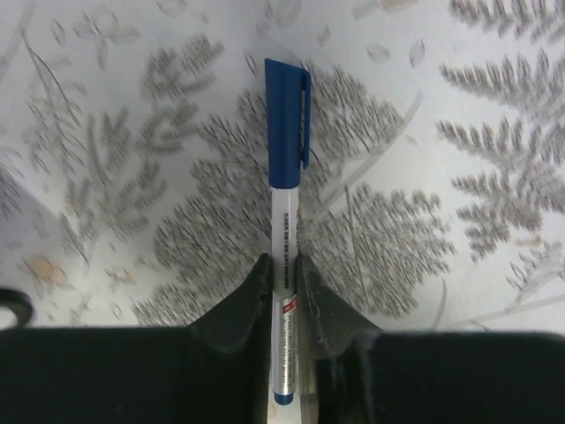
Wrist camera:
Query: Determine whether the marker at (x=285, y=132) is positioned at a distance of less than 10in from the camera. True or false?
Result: True
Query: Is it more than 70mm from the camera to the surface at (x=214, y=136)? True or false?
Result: True
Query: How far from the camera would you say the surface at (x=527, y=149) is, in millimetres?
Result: 128mm
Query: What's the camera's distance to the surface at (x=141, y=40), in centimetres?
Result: 13.0cm
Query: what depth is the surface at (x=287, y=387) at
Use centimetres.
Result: 16.3cm
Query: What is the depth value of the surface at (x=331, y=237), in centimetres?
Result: 14.7cm
